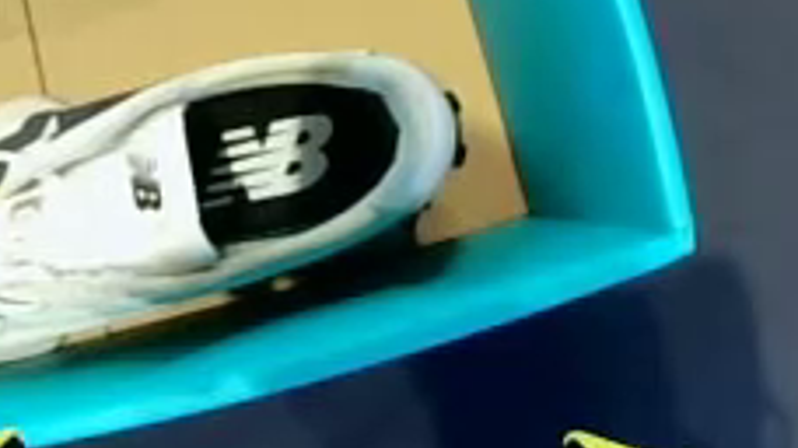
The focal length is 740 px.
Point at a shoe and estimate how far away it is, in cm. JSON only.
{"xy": [43, 225], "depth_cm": 24.2}
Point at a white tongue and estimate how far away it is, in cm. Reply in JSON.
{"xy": [120, 211], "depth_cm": 23.6}
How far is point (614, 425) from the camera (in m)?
0.352
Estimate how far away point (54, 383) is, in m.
0.259
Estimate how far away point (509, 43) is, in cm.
31.3
